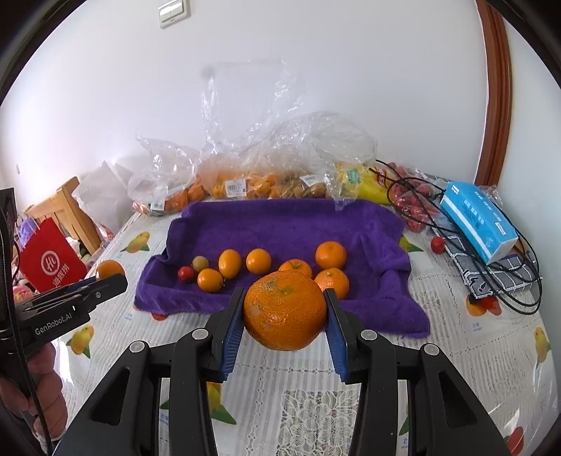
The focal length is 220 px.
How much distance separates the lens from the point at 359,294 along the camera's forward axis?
0.252 metres

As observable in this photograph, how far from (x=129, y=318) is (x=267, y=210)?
0.974 feet

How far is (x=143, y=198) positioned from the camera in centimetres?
39.7

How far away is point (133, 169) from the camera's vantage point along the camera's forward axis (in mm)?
563

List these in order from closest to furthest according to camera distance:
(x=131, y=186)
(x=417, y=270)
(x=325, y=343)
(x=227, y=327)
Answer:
(x=227, y=327) → (x=325, y=343) → (x=417, y=270) → (x=131, y=186)

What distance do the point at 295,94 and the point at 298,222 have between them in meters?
0.228

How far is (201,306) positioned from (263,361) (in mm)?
97

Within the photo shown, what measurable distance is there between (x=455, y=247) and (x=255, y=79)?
0.434 meters

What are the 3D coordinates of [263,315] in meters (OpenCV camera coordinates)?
(-0.009, 0.034, 0.091)

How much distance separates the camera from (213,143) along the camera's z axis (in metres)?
0.263

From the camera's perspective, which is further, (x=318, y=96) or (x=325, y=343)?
(x=318, y=96)

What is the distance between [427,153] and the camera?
0.429 m

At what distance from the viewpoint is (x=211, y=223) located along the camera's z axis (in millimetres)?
389

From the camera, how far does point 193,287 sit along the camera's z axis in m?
0.281

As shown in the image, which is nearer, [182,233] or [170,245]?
[170,245]

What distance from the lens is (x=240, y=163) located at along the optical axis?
38.9 centimetres

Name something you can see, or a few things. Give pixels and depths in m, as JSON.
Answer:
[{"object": "purple towel", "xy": [291, 228], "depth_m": 0.363}, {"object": "patterned table", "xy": [435, 319], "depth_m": 0.209}, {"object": "large mandarin", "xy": [285, 310], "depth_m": 0.090}]

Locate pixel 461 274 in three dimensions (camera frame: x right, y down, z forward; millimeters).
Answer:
(267, 54, 243)
